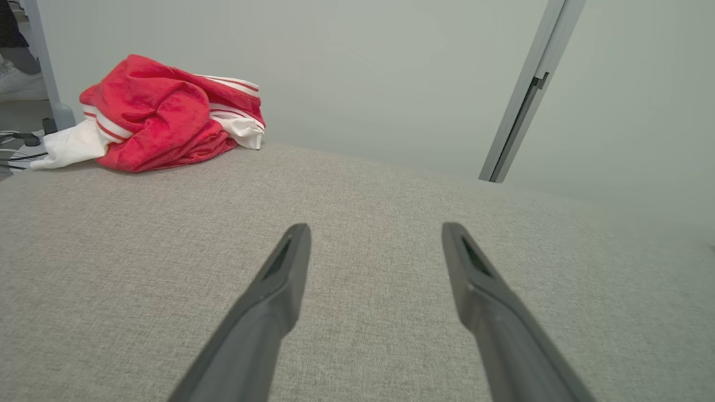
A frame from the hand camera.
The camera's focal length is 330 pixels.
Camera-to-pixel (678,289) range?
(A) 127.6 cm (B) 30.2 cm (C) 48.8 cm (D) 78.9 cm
B
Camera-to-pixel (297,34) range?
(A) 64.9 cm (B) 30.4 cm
A
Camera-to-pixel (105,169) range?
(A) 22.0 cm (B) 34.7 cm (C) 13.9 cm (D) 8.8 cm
B
